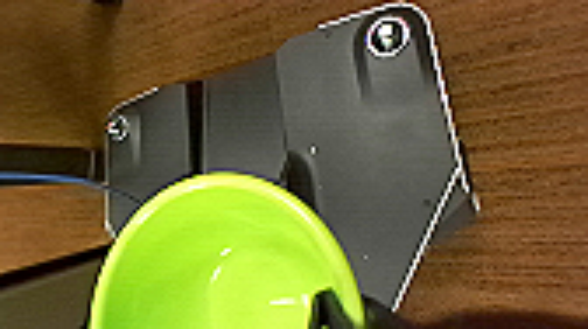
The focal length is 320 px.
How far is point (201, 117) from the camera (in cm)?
62.1
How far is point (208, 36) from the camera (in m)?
0.73
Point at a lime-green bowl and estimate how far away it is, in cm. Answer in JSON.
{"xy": [218, 257], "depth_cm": 16.9}
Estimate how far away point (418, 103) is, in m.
0.42
